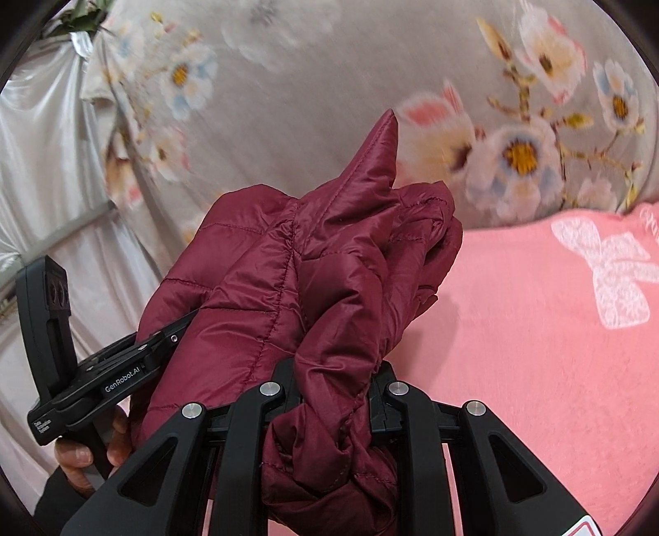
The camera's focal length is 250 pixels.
1. Work out which of pixel [245, 287] and pixel [471, 340] is closer to the camera.
Pretty sure it's pixel [245, 287].
2. Which has more distance from the camera: the jacket at [288, 280] or pixel [283, 98]?
Pixel [283, 98] sits farther back.
3. Straight-line distance, pixel [283, 98] to the jacket at [288, 280], in centimeters?
About 35.2 cm, straight-line.
4. how far away is pixel [463, 86] from the camera in this shot
(in centimeters)
25.9 cm.
5. distance camera pixel [271, 120]
(in centimeters)
36.2 cm from the camera.
6. Please estimate how far pixel [289, 367] lies from pixel [340, 373]. (in centimeters)
About 2.2 cm.
7. Tell me if pixel [340, 373] is beyond 15 cm from the camera. (yes/no)
No.
